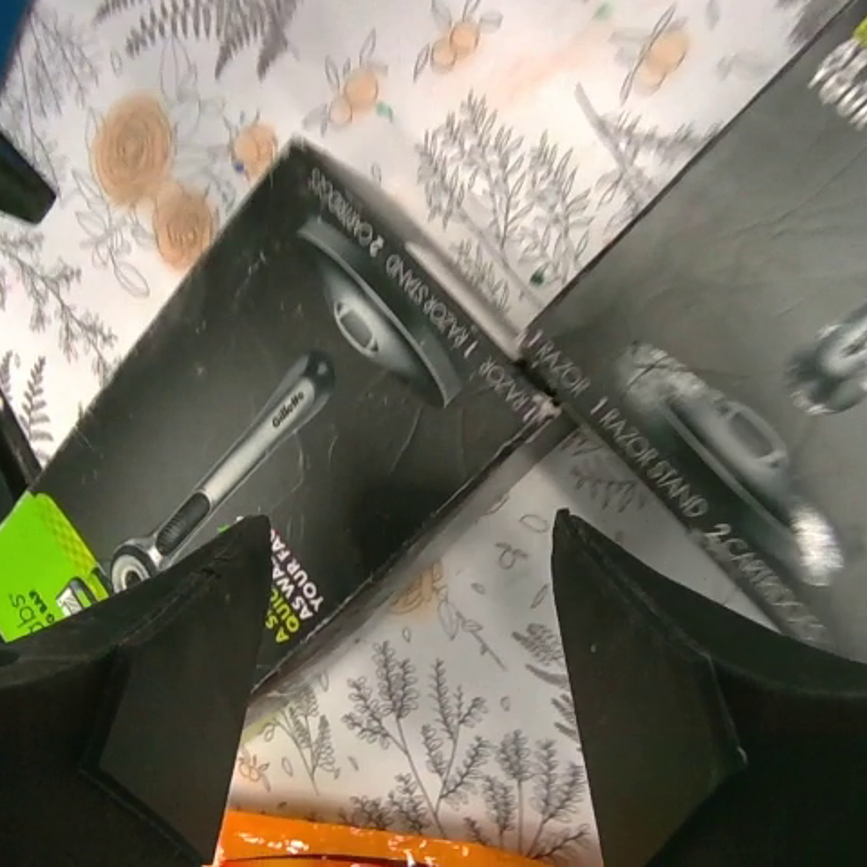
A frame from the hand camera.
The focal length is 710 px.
<question>If the arm reached for the image centre instead of the orange packet near (x=266, y=840), which way would it be off from the orange packet near (x=266, y=840), right or left?
(a) right
(b) left</question>
<answer>a</answer>
<question>Would swinging the camera left bring the orange packet near (x=266, y=840) closer to the middle of the image?
(a) yes
(b) no</question>
<answer>a</answer>
